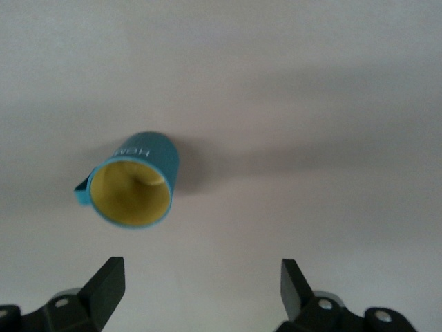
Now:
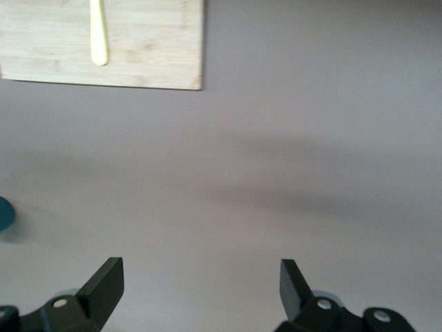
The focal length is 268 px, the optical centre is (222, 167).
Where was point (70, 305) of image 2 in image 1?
on the gripper
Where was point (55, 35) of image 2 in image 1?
out of view
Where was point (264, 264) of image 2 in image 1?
[134, 265]
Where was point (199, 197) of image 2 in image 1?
[12, 208]
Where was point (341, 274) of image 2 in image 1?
[232, 255]
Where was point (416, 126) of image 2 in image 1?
[254, 38]
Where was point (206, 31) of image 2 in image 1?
out of view
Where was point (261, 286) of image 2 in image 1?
[143, 288]
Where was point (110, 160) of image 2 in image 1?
out of view
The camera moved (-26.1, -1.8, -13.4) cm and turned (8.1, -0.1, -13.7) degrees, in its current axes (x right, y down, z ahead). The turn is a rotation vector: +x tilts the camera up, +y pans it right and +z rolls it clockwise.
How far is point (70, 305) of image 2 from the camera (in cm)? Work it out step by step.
In image 1: it moves with the camera, so can't triangulate
Estimated depth ≈ 10.5 cm
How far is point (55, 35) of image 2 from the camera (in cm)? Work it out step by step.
In image 1: out of view, so can't triangulate
Estimated depth ≈ 42.4 cm
